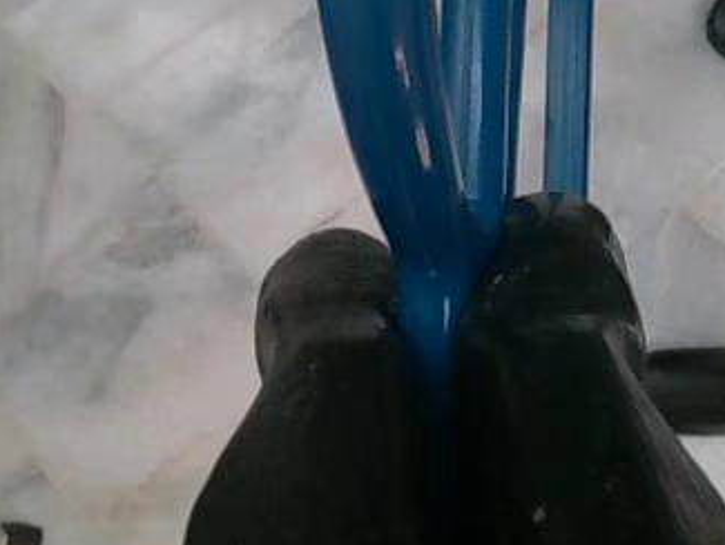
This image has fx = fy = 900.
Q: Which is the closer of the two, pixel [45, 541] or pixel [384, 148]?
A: pixel [384, 148]
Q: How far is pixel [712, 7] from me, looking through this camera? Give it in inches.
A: 28.1
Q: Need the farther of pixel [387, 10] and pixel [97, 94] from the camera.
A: pixel [97, 94]
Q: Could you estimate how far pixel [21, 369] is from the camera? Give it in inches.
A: 32.5
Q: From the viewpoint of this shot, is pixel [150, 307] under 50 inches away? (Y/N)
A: Y
